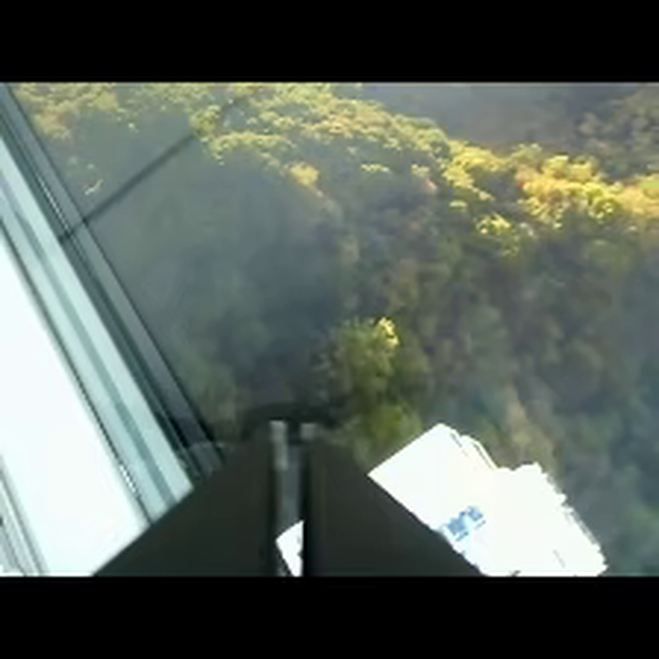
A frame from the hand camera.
**Along the viewing direction, how far away is the surface at (51, 489) (cm)?**
49.5 centimetres.

**What's the camera depth reading for the surface at (33, 475) (cm)?**
50.5 centimetres.

**I'd like the distance from the camera to the surface at (25, 392). Give it in cm.**
53.5 centimetres.

**Depth reading at the surface at (380, 257) (cm)?**
46.1 centimetres.

**Tell me if the surface at (22, 163) is nearer to the camera than 40 centimetres. Write 1 for yes and 0 for no.**
0

**How far off is the surface at (204, 251) from whoever took this picture (cm)?**
51.6 centimetres.

**Let me know the depth of the surface at (30, 310). Give it in cm.**
56.2 centimetres.

